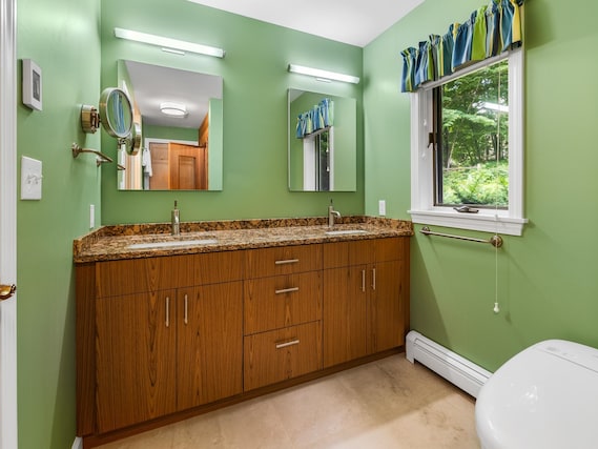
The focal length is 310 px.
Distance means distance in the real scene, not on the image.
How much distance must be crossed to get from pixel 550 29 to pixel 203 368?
7.39 feet

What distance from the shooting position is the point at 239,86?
86.3 inches

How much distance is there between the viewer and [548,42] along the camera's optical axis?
53.4 inches

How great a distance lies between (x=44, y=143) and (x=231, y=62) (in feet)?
4.88

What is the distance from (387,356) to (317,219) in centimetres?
112

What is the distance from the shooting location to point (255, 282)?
1677 millimetres

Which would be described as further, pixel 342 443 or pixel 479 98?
pixel 479 98

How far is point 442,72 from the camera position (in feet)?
5.95

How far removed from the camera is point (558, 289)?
1.36m

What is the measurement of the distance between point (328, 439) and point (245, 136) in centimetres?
187

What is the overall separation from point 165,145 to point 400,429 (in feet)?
6.83

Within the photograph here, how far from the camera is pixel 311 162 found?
7.97ft

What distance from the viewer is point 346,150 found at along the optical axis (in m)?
2.55

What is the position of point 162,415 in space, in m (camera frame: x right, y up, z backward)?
(-0.66, -0.93, -1.54)

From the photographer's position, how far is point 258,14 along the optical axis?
2.17m

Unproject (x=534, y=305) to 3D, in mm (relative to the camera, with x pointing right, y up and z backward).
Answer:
(1123, -386, -1454)

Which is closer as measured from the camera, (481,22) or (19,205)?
(19,205)

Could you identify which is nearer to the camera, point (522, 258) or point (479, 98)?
point (522, 258)

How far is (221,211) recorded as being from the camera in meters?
2.18

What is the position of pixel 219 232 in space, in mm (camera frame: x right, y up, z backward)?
(-533, -56, -2110)

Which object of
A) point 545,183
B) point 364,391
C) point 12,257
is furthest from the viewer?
point 364,391

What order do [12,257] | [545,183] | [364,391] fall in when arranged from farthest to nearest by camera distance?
[364,391]
[545,183]
[12,257]

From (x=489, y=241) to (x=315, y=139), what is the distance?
1.41 meters
